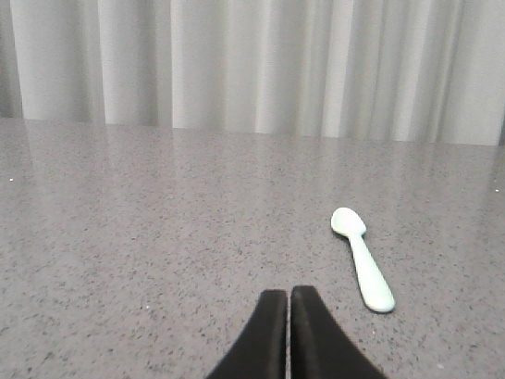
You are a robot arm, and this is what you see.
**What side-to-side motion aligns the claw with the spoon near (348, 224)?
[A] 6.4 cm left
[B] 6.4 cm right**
B

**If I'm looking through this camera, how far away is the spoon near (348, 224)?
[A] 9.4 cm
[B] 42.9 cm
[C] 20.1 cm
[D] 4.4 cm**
B

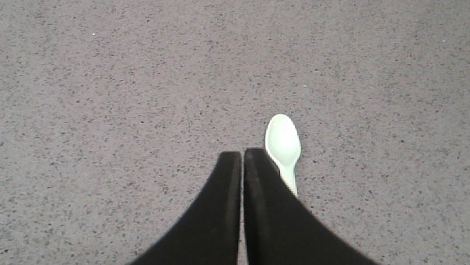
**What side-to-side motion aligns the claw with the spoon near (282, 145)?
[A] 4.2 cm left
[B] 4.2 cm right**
B

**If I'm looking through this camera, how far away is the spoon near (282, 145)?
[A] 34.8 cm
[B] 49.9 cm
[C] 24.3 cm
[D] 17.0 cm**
A

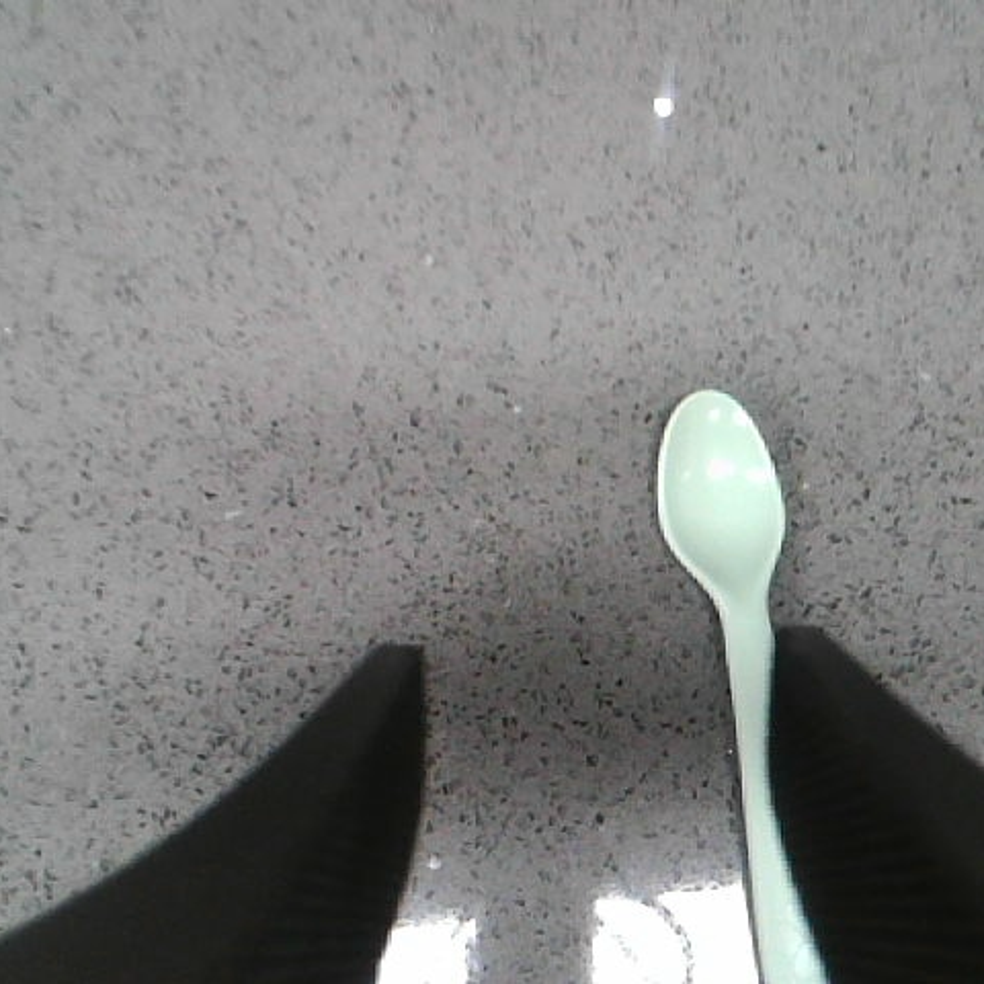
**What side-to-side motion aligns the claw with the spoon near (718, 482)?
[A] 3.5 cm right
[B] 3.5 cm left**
A

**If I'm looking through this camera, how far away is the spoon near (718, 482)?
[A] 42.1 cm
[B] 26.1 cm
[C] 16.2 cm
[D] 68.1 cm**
B

